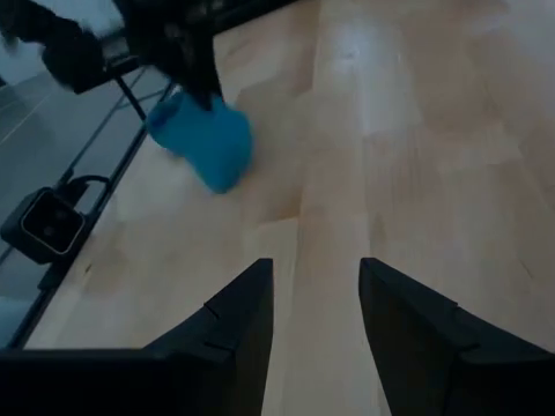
The light blue garment seen at [206, 136]: how wide? [meters] Leave out the unit.
0.055
Can you estimate how long the light blue garment seen at [206, 136] is? [meters] Leave out the unit.
0.082
What's the distance from my viewpoint to the light blue garment seen at [206, 136]? [meters] Leave out the unit.
0.288
